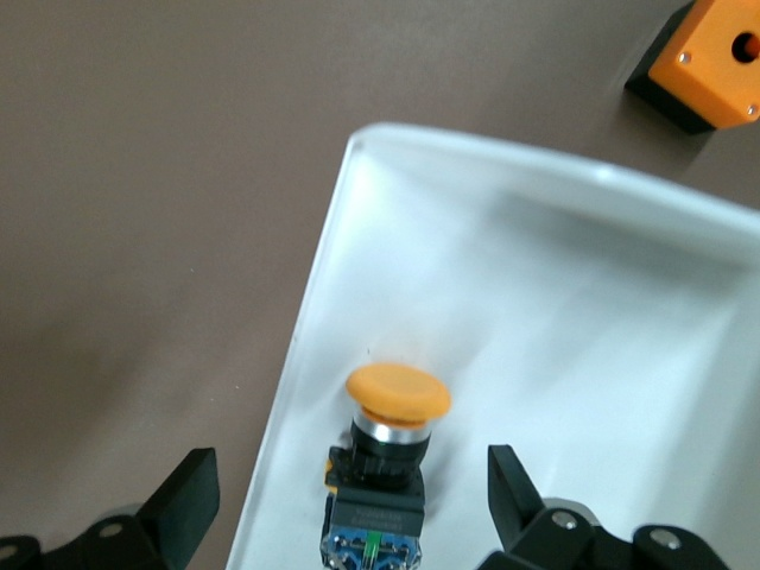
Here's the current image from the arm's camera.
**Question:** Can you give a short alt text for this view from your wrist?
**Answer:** A robot gripper hovers over a push button lying in a white tray on a brownish surface.

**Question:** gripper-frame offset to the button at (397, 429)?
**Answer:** 0.016 m to the right, 0.011 m up and 0.003 m back, gripper frame.

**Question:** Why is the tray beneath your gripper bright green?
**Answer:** The tray is not green; it is white.

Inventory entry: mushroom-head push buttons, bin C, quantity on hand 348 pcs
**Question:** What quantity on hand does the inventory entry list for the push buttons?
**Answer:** 348 pcs

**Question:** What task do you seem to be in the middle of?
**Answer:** Picking up or placing a push button

